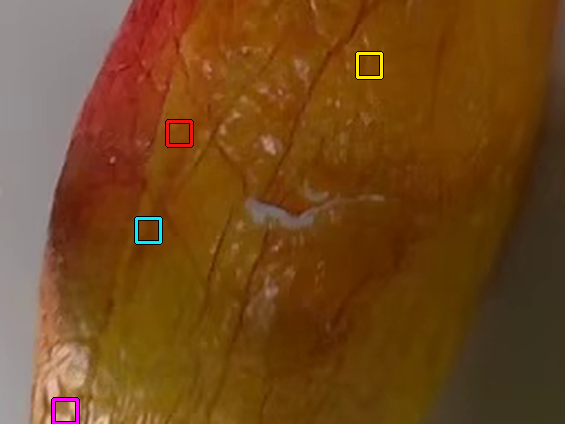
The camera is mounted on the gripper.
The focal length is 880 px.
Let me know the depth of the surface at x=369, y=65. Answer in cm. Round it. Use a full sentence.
Along the camera's viewing axis, the surface at x=369, y=65 is 8 cm out.
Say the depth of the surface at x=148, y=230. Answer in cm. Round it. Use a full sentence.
From the lens, the surface at x=148, y=230 is about 8 cm away.
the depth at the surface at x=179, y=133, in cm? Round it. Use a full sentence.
The z-distance from the camera to the surface at x=179, y=133 is 8 cm.
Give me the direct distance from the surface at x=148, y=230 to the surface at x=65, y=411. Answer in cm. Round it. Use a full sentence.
The segment joining the surface at x=148, y=230 and the surface at x=65, y=411 has a length of 2 cm.
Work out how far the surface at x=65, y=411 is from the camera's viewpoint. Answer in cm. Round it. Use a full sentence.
In this image, the depth of the surface at x=65, y=411 is roughly 9 cm.
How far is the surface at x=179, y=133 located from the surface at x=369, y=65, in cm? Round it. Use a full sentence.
Measured in 3D, the distance from the surface at x=179, y=133 to the surface at x=369, y=65 is 2 cm.
